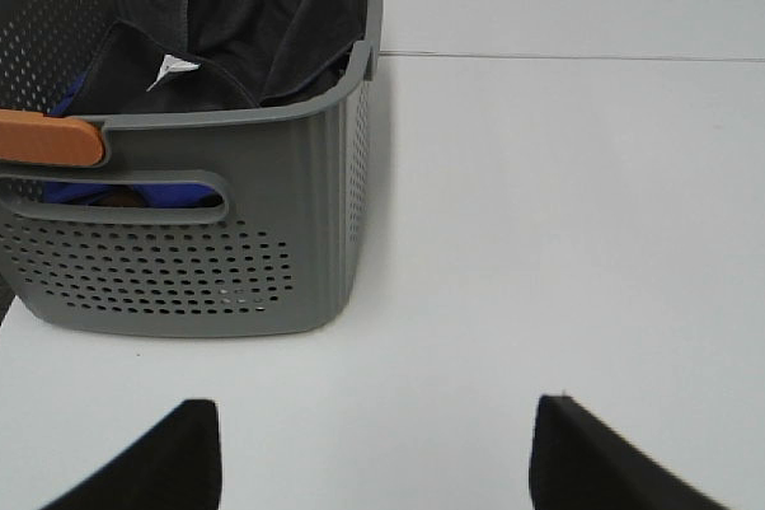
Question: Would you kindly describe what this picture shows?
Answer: The picture shows a grey perforated basket with an orange handle, holding dark and blue fabric, on a largely empty white surface, with two black gripper fingers in the foreground.

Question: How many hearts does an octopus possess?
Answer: An octopus possesses three hearts.

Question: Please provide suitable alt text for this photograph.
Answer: A grey plastic basket containing dark and blue fabric stands on a white surface, with two black gripper fingers at the lower edge.

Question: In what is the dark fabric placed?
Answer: In a grey perforated basket

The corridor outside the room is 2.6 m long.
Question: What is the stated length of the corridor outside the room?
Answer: 2.6 m

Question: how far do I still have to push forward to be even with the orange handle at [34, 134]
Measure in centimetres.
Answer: About 19.4 cm.

